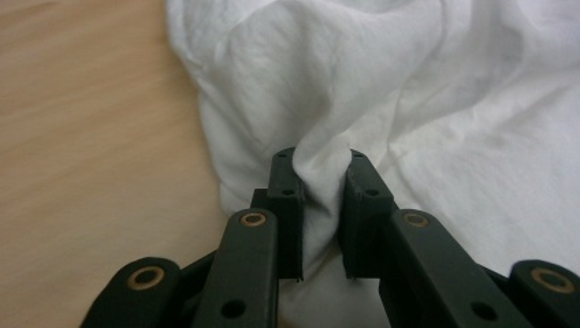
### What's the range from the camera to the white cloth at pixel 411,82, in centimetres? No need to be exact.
Approximately 13 cm.

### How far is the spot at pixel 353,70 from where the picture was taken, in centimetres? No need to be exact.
Approximately 10 cm.

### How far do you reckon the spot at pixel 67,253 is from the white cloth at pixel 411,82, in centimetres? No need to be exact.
Straight line: 15 cm.

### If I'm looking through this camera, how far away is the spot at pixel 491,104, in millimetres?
136 mm, roughly.

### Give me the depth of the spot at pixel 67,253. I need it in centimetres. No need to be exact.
It's about 10 cm away.

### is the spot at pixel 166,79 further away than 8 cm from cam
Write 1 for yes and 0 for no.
1

